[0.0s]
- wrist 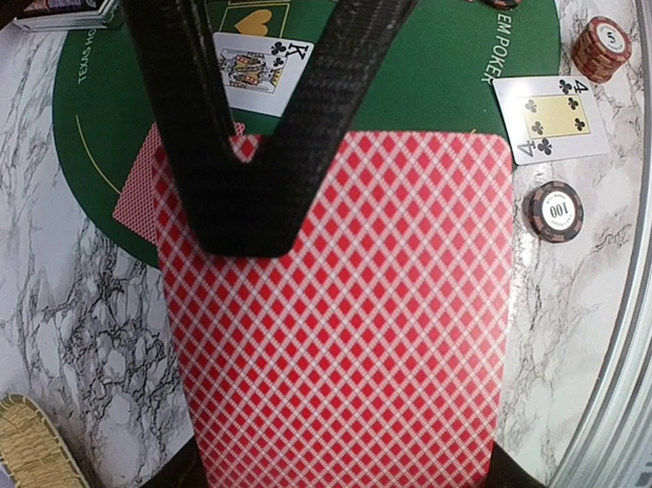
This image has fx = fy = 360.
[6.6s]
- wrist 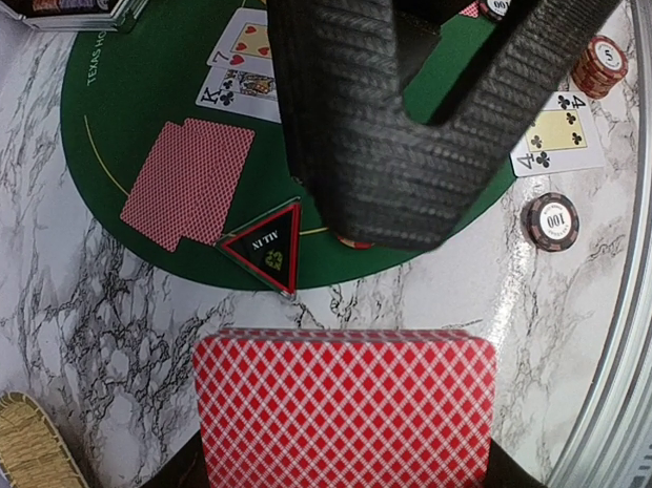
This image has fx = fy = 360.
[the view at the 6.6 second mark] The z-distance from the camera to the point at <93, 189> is ten inches.
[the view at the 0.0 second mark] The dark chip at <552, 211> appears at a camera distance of eight inches.
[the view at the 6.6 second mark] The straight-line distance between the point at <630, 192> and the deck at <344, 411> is eleven inches.
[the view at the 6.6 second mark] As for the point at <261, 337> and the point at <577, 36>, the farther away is the point at <261, 337>.
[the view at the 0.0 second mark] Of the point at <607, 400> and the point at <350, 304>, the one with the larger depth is the point at <607, 400>.
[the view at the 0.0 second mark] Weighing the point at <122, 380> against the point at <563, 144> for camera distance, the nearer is the point at <563, 144>.
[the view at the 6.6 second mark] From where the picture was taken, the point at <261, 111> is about ten inches away.
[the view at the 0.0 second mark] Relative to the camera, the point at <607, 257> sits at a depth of eight inches.
